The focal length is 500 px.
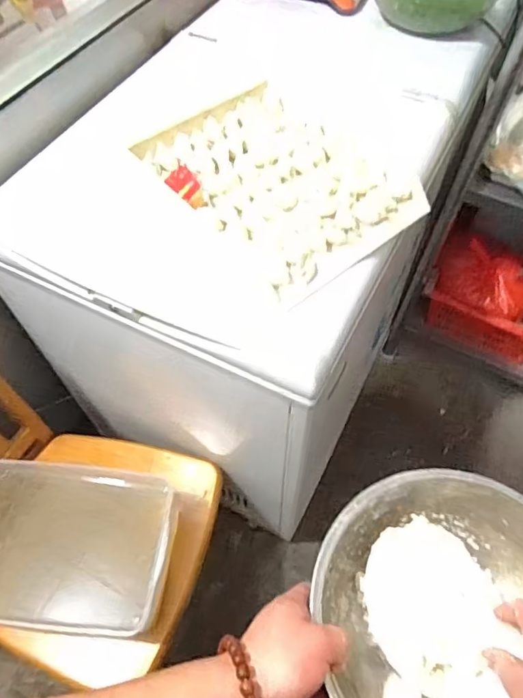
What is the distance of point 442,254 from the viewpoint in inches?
55.83

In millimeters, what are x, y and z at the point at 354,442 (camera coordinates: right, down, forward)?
(314, 316, 1695)

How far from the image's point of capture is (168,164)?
30.10 inches

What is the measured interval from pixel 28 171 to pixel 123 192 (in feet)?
0.564

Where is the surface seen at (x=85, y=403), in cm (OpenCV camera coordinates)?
(-41.0, 12.8, 117.0)

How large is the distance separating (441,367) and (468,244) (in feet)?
1.453

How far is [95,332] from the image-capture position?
3.562 feet

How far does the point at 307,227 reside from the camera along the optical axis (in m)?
0.702

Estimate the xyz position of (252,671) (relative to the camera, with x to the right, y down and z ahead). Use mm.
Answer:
(-6, 235, 368)

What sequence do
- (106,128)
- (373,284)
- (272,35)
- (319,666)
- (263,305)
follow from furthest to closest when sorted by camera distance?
(272,35), (106,128), (373,284), (263,305), (319,666)

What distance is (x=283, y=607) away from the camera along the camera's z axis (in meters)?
0.413

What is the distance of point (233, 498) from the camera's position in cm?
123.5

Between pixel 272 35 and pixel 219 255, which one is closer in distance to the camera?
pixel 219 255

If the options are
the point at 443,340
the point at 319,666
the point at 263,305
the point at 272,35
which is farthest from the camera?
the point at 443,340

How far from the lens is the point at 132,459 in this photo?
110.6 cm

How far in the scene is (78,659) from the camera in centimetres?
85.6

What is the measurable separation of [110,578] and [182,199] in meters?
0.746

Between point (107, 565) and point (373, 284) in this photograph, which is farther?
point (107, 565)

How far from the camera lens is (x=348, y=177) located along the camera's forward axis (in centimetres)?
74.8

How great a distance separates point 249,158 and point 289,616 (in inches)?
25.05

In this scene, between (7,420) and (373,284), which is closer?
(373,284)

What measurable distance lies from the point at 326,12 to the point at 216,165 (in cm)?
55.1
